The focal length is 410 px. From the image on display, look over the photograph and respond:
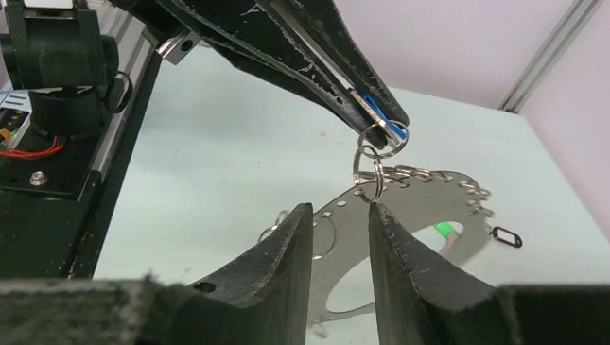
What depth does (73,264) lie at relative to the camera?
0.381 meters

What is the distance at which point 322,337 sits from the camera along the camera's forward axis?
385 millimetres

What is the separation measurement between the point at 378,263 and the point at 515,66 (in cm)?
84.2

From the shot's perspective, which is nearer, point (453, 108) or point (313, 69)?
point (313, 69)

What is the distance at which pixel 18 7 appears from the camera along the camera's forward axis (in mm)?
351

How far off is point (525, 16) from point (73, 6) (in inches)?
28.67

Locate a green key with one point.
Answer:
[449, 231]

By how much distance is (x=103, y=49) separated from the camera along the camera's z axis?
39.6cm

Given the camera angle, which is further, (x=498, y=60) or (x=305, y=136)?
(x=498, y=60)

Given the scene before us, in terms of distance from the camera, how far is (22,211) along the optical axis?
398 mm

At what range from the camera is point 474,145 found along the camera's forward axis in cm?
68.6

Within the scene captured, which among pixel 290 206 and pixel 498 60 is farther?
pixel 498 60

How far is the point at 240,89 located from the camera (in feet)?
2.042

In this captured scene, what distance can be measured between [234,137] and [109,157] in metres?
0.148

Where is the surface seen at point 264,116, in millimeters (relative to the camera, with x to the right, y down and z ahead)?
(-57, -80, 592)

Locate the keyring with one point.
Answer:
(379, 178)

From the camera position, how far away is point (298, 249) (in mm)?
106

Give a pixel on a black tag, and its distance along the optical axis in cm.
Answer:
(505,237), 54.1 cm

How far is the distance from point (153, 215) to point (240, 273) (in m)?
0.380

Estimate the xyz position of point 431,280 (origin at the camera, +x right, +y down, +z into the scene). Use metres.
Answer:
(0.024, 0.021, 0.076)
